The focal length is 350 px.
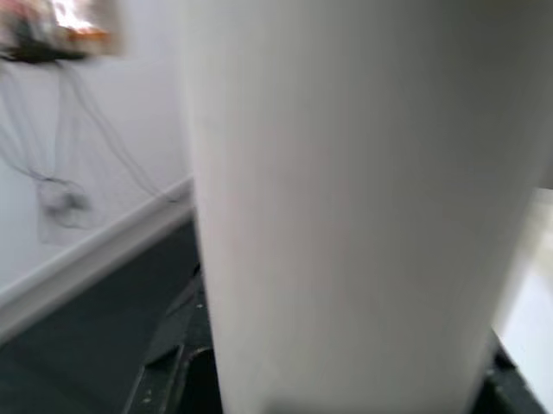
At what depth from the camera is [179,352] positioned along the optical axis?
61 millimetres

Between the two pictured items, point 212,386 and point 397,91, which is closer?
point 397,91

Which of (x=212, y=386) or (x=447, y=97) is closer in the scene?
(x=447, y=97)

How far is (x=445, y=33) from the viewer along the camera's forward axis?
0.039 m

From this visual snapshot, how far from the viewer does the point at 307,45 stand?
1.64 inches

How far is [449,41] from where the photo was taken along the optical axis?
4.0 centimetres

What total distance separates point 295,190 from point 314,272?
0.013 m

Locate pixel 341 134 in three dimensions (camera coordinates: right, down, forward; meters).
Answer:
(0.008, -0.008, 0.044)

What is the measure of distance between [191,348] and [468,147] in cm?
5.4

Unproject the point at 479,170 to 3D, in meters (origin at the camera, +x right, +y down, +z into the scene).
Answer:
(0.026, -0.004, 0.045)

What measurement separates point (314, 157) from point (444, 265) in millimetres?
25

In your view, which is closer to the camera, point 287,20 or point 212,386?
point 287,20

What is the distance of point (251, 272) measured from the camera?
0.056 m

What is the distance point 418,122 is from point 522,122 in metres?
0.013

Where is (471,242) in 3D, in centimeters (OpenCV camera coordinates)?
(2.7, 0.6, 4.9)

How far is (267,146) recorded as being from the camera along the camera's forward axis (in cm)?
4.8

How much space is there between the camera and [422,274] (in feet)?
0.166

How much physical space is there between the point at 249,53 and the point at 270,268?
3.1 cm

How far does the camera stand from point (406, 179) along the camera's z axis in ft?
0.148

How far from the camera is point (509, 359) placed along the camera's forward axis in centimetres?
6.5
